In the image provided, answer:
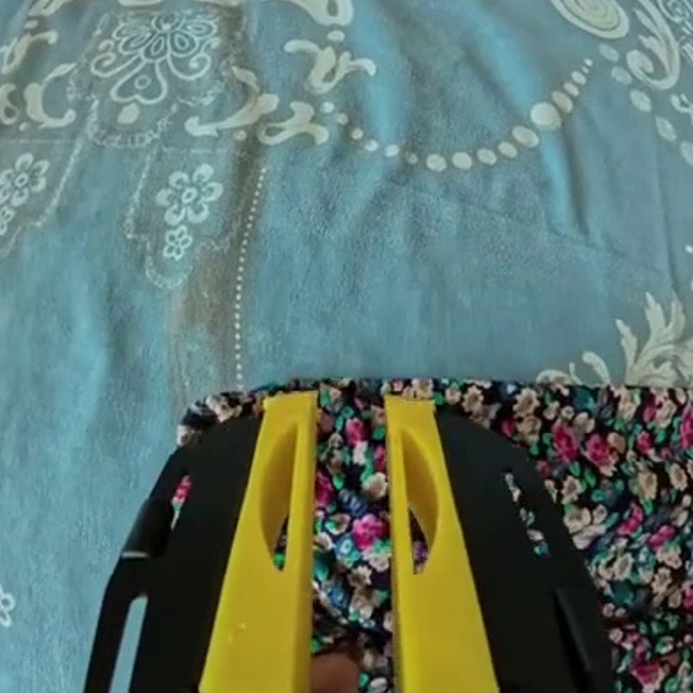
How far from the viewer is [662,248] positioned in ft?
0.888

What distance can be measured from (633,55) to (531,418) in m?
0.298

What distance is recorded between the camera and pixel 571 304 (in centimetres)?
25.9

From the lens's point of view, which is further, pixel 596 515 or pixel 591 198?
pixel 591 198

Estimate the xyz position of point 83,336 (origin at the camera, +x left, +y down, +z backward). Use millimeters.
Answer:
(140, -9, -246)

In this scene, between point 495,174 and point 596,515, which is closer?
point 596,515

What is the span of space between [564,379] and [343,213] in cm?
14.6

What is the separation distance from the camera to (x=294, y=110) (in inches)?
11.11

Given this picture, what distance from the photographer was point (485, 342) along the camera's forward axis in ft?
0.825

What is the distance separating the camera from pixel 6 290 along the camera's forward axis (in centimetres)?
25.1

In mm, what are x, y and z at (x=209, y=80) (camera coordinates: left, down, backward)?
(84, -168, -285)

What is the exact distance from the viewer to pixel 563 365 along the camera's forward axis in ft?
0.819

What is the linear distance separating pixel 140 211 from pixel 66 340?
0.270 feet

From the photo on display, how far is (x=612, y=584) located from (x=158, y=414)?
0.248m

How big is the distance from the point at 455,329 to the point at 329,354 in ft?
0.214

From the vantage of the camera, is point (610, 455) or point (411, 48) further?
point (411, 48)

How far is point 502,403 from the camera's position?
0.232m

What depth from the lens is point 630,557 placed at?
0.215 meters

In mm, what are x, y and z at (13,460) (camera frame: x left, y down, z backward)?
(180, 56, -228)

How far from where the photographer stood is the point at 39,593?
0.211 metres

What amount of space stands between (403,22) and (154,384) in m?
0.280
